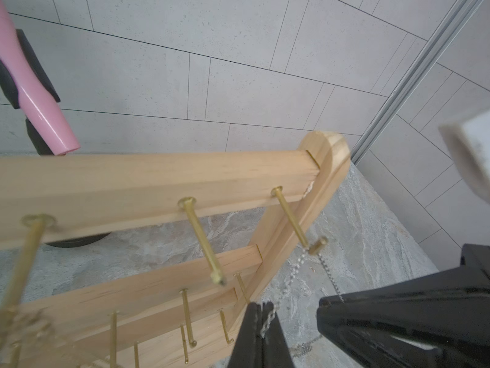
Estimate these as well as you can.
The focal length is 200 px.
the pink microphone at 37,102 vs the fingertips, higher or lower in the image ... higher
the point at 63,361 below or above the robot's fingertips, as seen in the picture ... below
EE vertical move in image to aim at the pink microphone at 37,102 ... up
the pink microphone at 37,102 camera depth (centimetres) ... 17.6
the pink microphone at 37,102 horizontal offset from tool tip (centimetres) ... left: 19.3
